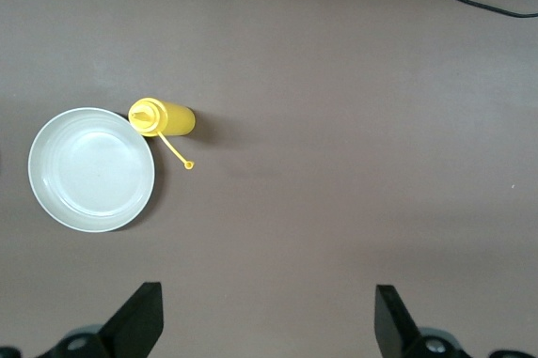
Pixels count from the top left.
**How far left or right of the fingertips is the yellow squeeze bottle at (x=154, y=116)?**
That's 6 in to the left.

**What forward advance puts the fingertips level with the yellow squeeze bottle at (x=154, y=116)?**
Still 11 in.

